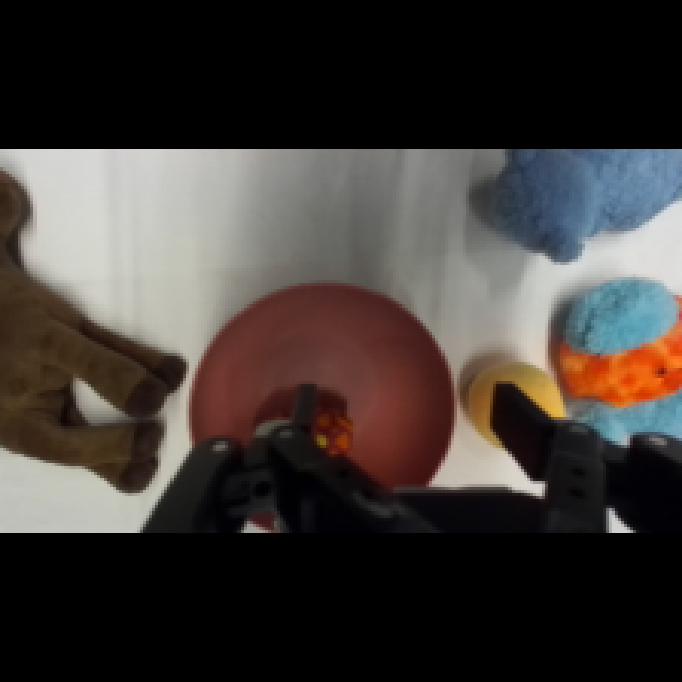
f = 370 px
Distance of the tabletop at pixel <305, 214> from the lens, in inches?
11 inches from the camera.

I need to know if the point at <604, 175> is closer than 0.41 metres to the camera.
Yes

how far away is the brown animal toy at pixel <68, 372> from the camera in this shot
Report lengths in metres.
It's roughly 0.23 metres from the lens.

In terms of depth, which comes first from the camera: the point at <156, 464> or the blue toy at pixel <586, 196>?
Going with the blue toy at pixel <586, 196>.

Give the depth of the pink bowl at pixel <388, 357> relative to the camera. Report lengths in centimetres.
About 29 centimetres.

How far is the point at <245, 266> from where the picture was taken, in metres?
Roughly 0.28 metres from the viewpoint.

